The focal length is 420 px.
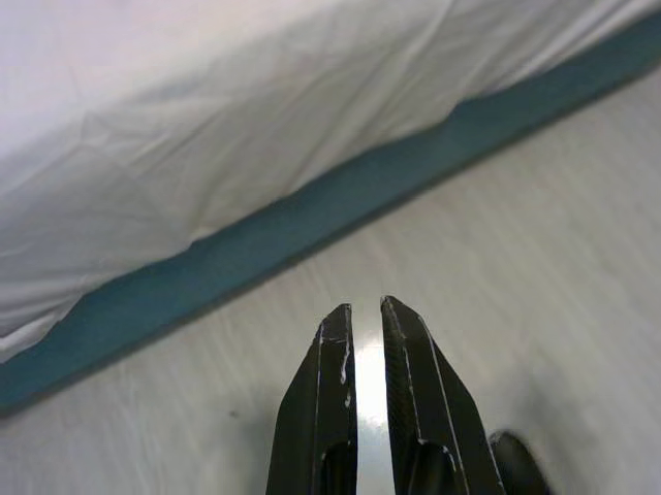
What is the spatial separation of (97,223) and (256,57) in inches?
7.60

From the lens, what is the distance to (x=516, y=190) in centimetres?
81.8

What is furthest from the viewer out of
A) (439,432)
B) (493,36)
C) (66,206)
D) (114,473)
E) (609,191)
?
(609,191)

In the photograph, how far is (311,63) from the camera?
0.341 m

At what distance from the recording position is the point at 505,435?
2.092 feet

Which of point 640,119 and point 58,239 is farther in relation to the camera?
point 640,119

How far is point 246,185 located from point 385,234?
15.63 inches

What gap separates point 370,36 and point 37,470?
808 mm

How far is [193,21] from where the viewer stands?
329 mm

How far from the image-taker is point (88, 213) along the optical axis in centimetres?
34.5

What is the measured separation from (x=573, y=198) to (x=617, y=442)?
431 millimetres

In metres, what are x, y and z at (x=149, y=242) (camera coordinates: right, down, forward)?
(-0.182, -0.005, 0.415)

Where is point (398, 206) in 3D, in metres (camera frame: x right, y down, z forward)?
(0.122, -0.078, 0.794)

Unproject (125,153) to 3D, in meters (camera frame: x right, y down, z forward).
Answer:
(-0.157, -0.072, 0.318)

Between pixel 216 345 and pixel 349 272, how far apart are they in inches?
10.29

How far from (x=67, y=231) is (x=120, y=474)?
50.2 cm

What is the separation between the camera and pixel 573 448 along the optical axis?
2.071 feet

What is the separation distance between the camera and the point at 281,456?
7.1 cm

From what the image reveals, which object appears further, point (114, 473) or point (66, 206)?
point (114, 473)

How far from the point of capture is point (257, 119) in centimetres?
35.8

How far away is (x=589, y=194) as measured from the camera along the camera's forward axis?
2.680ft

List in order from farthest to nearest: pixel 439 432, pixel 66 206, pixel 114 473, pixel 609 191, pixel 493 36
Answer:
1. pixel 609 191
2. pixel 114 473
3. pixel 493 36
4. pixel 66 206
5. pixel 439 432

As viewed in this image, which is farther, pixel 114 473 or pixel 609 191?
pixel 609 191
